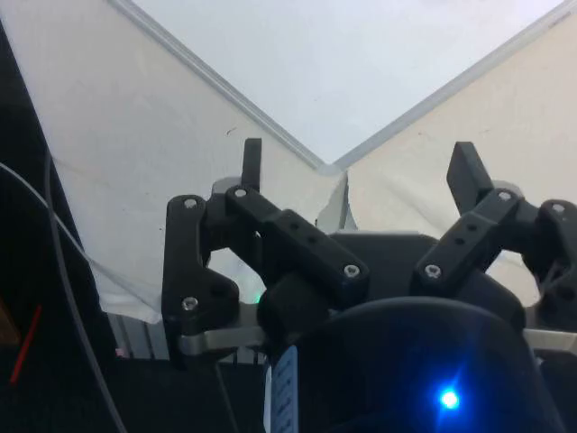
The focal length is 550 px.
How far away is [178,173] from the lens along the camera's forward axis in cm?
70.9

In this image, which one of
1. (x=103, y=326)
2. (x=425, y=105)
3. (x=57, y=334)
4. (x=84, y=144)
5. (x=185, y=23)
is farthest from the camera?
(x=57, y=334)

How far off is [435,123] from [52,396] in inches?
36.88

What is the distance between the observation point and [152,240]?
0.811m

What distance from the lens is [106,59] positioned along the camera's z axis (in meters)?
0.590

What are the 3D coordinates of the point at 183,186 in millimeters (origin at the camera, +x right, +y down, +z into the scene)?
(-141, -53, 727)

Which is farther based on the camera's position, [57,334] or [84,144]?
[57,334]

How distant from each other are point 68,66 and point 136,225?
0.258 meters

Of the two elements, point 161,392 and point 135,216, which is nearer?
point 135,216

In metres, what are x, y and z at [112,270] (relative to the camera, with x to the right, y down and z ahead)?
(-0.281, 0.069, 0.869)

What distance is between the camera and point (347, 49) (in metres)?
0.566

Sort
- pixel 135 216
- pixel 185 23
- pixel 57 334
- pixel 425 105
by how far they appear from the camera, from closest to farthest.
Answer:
pixel 185 23 → pixel 425 105 → pixel 135 216 → pixel 57 334

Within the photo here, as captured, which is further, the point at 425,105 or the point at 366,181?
the point at 366,181

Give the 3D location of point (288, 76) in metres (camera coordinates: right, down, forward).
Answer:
(-0.002, -0.162, 0.592)

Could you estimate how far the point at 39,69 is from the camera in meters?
0.601

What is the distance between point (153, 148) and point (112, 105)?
0.234ft

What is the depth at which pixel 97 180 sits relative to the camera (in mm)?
725

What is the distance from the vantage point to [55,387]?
1.126 meters

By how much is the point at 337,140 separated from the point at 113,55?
265mm

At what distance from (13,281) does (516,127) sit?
3.179 feet

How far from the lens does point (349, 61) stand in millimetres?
577

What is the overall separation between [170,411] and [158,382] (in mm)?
144

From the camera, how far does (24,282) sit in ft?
3.652
